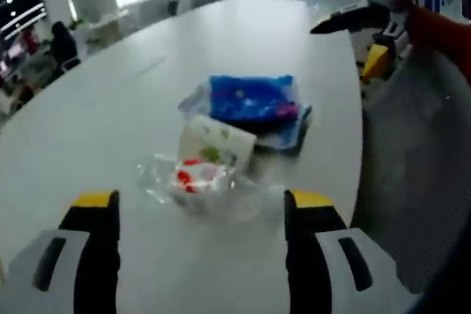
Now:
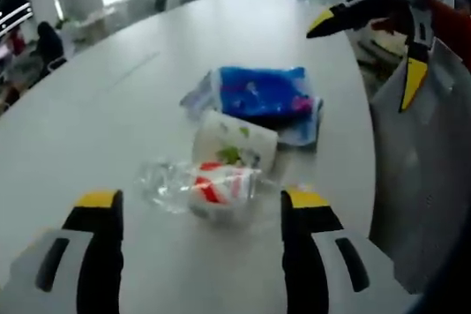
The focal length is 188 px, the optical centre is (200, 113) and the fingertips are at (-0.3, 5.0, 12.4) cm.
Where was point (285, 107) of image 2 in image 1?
[269, 112]
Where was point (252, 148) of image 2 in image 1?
[230, 149]
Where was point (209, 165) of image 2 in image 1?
[190, 161]
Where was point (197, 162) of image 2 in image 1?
[180, 159]
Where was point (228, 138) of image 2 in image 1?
[209, 139]
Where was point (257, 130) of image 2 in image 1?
[237, 133]
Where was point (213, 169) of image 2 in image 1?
[192, 165]
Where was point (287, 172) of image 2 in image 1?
[268, 173]
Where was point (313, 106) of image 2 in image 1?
[299, 112]
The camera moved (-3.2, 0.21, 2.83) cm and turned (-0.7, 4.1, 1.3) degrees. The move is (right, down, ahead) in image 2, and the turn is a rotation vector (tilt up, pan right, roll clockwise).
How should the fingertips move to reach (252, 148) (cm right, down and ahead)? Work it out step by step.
In image 1: (230, 149)
Lens distortion: small
Without the rotation = (230, 149) rotated by (0.7, -4.1, -1.3) degrees = (217, 146)
Shift in x = 217 - 252 = -35 px
Pixels from centre = 217 - 200 = 17 px
Depth = (focal length * move right - pixels from centre * move ahead) / shift = (188 * (-3.2) - 17 * 2.83) / (-35) = (-601.6 - 48.11) / (-35) = -649.71 / (-35) = 18.6 cm
Right of the camera: about 5.4 cm
Down from the camera: about 3.6 cm
From the fingertips = (right, down, depth) - fingertips = (5.4, 3.6, 18.6) - (-0.3, 5.0, 12.4) = (5.7, -1.4, 6.2) cm
Between the fingers? no
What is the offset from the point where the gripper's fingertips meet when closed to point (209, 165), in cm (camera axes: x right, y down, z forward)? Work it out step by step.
In image 1: (190, 161)
Lens distortion: small
Without the rotation = (190, 161) rotated by (0.7, -4.1, -1.3) degrees = (178, 159)
Shift in x = 178 - 209 = -31 px
Pixels from centre = 178 - 200 = -22 px
Depth = (focal length * move right - pixels from centre * move ahead) / shift = (188 * (-3.2) - (-22) * 2.83) / (-31) = (-601.6 - (-62.26)) / (-31) = -539.34 / (-31) = 17.4 cm
Right of the camera = (x - centre x) * depth / focal length = (209 - 200) * 17.4 / 188 = 0.8 cm
Down from the camera = (y - centre y) * depth / focal length = (165 - 113) * 17.4 / 188 = 4.8 cm
From the fingertips = (right, down, depth) - fingertips = (0.8, 4.8, 17.4) - (-0.3, 5.0, 12.4) = (1.1, -0.2, 5.0) cm
Between the fingers? no
